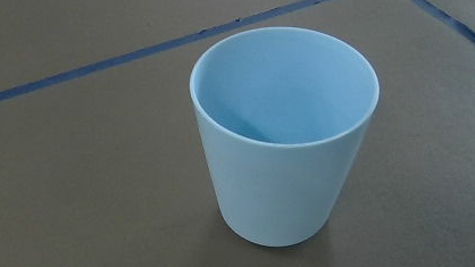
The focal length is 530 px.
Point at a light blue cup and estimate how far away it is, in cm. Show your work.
Position in the image: (285, 97)
Edges: (227, 222), (308, 30)
Size in the image = √((308 - 227)² + (222 - 30)²) = 208 px
Actual size ≈ 9.8 cm
Depth = focal length × actual size / size in the image = 530 × 9.8 / 208 = 25.0 cm
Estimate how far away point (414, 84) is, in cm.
34.3
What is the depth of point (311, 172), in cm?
20.7
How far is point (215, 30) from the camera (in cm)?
39.2
